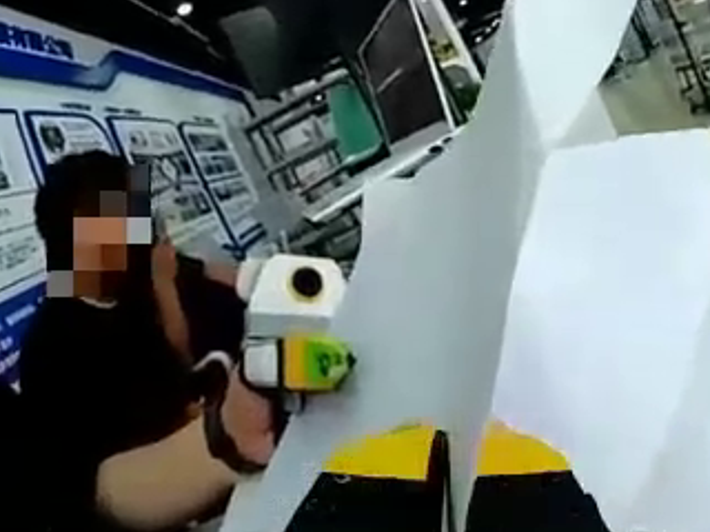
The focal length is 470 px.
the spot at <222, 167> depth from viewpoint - 4.0 m.
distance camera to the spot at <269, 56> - 1.5 m.
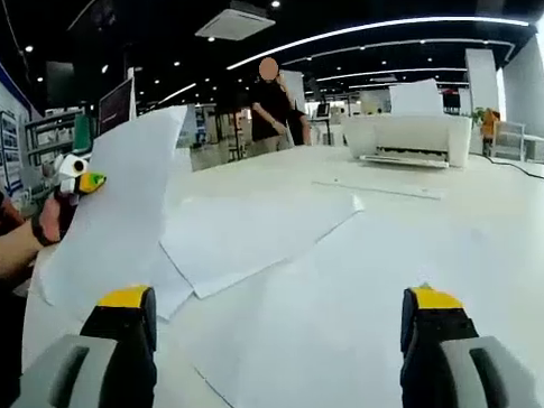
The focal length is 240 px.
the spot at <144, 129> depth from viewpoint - 0.3 m.
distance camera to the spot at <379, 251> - 0.2 m.
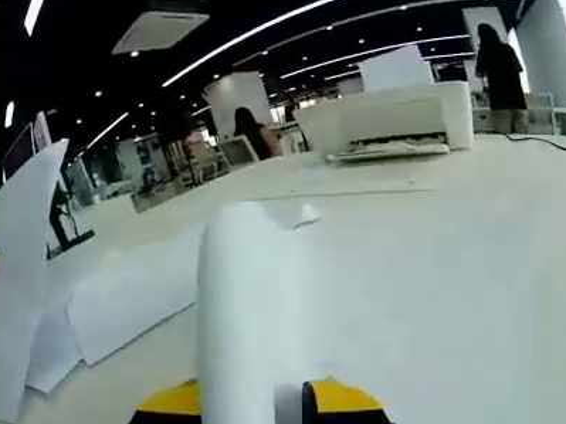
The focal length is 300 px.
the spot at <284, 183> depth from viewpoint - 0.6 m.
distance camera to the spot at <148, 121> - 5.1 m.
